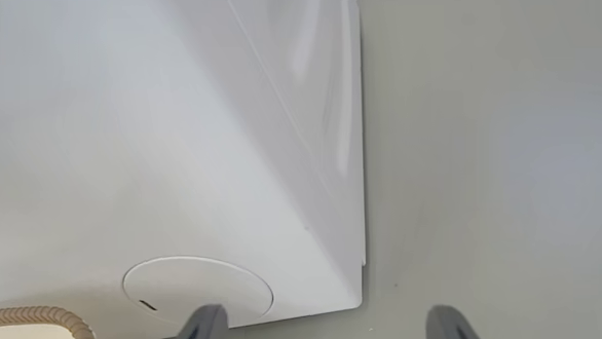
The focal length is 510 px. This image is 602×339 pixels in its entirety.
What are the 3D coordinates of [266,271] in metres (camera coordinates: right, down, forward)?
(-0.022, 0.064, 0.307)

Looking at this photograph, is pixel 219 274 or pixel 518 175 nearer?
pixel 219 274

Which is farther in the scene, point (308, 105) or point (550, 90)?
point (550, 90)

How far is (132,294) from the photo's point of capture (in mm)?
336

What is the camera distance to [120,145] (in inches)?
9.17

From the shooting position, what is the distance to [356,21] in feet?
1.888

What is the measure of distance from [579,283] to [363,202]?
168 mm

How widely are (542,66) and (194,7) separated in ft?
1.136

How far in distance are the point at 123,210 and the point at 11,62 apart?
0.092 metres

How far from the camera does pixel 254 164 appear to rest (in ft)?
0.784

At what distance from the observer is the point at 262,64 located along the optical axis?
26.3 cm

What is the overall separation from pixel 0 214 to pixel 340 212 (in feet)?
0.662

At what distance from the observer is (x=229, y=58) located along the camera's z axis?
0.225 metres

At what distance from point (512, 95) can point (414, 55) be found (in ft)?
0.393

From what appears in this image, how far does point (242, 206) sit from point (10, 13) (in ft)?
0.423

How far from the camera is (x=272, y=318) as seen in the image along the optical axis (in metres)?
0.355

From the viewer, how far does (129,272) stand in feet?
1.025

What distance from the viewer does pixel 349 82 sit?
0.467 meters

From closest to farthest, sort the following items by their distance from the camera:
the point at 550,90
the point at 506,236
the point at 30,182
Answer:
the point at 30,182 < the point at 506,236 < the point at 550,90

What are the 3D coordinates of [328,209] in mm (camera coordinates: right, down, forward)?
(17, 25, 316)

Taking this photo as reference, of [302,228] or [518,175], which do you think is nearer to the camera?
[302,228]

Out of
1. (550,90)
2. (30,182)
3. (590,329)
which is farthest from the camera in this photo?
(550,90)

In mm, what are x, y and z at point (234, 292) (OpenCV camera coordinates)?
(-45, 82, 328)
